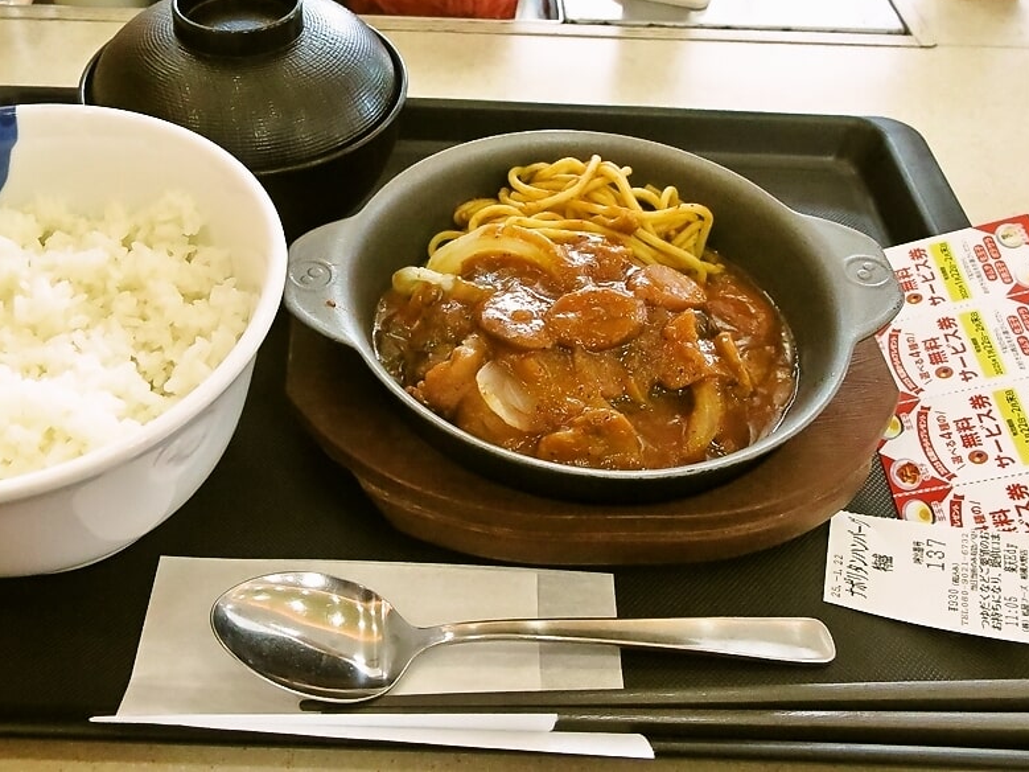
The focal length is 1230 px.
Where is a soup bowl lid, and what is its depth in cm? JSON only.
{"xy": [250, 68], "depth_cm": 44.0}
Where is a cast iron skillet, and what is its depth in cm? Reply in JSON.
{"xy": [745, 234], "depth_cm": 44.7}
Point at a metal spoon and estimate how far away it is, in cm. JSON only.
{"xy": [382, 644], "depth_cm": 35.4}
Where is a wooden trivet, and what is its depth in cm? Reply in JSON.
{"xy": [567, 524], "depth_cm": 37.1}
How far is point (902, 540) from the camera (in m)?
0.39
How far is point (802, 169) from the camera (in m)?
0.54
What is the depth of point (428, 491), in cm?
37.6
